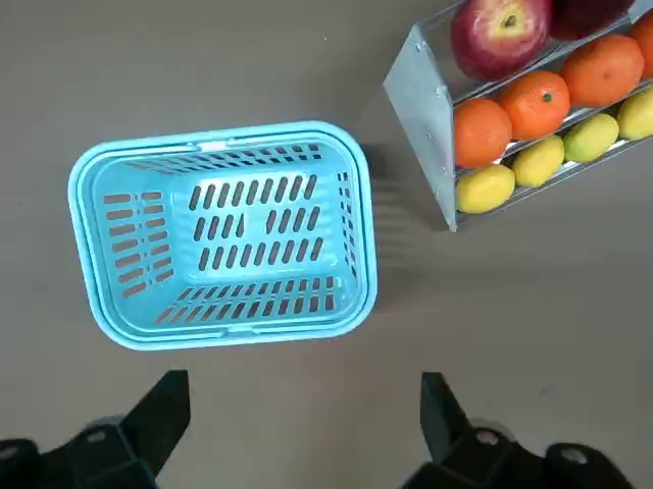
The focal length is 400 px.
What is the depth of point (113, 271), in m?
0.46
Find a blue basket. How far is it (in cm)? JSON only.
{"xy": [230, 236], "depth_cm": 60.4}
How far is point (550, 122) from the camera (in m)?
0.43
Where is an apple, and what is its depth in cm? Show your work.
Location: (497, 35)
Edges: (451, 40), (545, 40)
Size in the image = 545 − 451 = 94 px
Actual size ≈ 7.4 cm
Distance = focal length × actual size / size in the image = 400 × 7.4 / 94 = 31.5 cm
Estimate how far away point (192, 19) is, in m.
0.55
